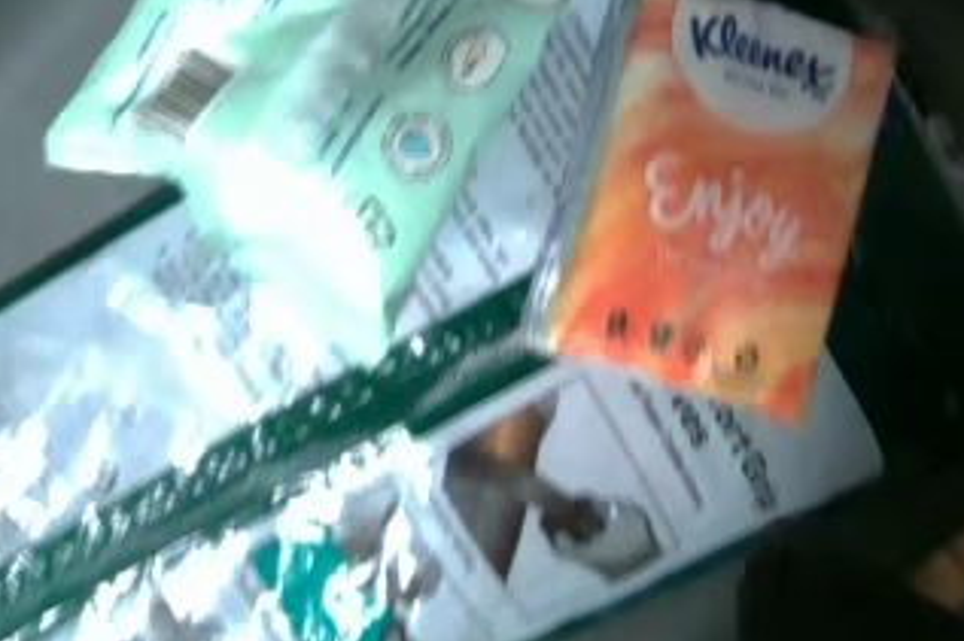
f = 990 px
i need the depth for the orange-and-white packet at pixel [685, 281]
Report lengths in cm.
17.5 centimeters
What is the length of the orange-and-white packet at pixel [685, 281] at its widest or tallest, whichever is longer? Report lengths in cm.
7.1 centimeters
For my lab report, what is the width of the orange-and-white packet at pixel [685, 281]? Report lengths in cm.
4.9 centimeters
